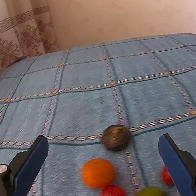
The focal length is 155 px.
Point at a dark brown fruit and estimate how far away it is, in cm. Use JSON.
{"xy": [116, 137], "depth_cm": 19.5}
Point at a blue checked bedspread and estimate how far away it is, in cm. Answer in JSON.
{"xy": [155, 68], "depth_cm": 35.4}
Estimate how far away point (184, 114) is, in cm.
23.1
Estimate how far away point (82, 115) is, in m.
0.26
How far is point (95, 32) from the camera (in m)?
1.13
